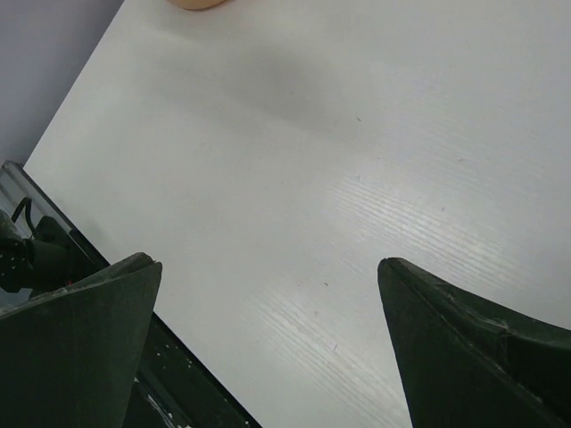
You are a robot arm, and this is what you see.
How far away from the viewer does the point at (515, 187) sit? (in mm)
319 millimetres
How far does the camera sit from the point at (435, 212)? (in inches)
13 inches
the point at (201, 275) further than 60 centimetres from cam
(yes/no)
No
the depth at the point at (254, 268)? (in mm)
405 millimetres
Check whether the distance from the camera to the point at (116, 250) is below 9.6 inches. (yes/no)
No
